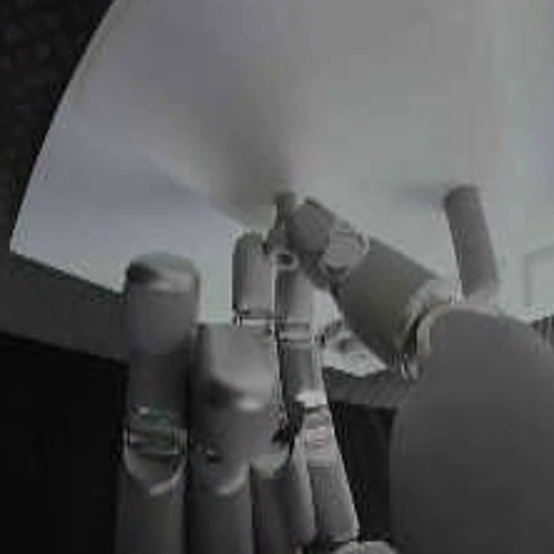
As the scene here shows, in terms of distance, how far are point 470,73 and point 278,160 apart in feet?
0.241

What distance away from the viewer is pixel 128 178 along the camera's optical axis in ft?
0.434

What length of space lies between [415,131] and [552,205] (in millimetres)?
95

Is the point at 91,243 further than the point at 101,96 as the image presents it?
Yes

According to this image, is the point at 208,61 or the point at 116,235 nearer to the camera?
the point at 208,61

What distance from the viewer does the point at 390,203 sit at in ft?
0.493

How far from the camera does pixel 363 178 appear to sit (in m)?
0.138

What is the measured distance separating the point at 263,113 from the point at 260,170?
0.023m

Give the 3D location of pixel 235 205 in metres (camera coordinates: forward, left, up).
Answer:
(0.148, 0.018, 0.025)

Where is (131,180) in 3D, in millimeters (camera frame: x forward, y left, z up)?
(133, 60, 32)

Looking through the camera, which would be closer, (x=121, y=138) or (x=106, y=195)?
(x=121, y=138)

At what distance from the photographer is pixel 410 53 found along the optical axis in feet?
0.305

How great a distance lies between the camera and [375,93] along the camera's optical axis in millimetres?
106

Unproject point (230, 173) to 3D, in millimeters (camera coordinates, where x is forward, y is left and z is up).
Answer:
(132, 19, 32)

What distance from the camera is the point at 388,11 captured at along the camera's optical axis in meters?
0.083

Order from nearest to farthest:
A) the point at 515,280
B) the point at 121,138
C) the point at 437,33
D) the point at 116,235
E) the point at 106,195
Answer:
the point at 437,33, the point at 121,138, the point at 106,195, the point at 116,235, the point at 515,280

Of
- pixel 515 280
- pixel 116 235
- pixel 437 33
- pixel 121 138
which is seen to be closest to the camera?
pixel 437 33

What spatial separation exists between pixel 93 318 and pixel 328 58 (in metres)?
0.232

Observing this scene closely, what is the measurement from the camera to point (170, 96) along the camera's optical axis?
10.5cm

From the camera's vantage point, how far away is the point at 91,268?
0.179 m

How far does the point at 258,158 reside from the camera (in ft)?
0.418

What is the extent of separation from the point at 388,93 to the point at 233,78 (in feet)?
0.165
